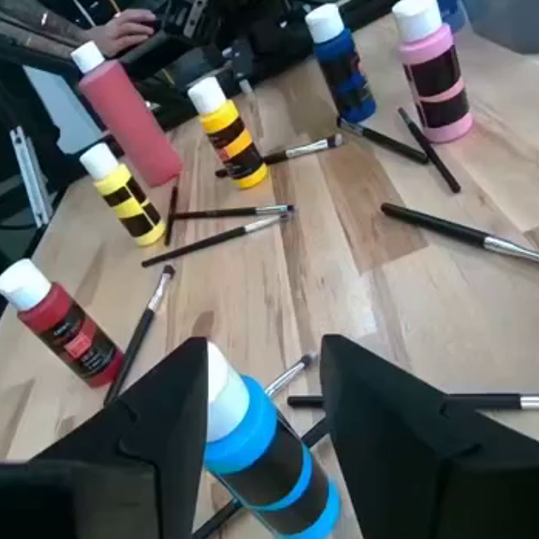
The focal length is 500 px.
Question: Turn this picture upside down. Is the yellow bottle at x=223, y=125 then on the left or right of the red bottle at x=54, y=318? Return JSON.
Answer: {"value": "left"}

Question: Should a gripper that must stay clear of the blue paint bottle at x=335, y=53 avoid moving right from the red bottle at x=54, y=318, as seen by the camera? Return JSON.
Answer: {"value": "yes"}

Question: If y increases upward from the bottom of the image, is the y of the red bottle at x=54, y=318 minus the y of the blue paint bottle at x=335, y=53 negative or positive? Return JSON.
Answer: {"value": "negative"}

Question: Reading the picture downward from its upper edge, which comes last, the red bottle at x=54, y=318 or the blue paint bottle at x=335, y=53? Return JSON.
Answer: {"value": "the red bottle"}

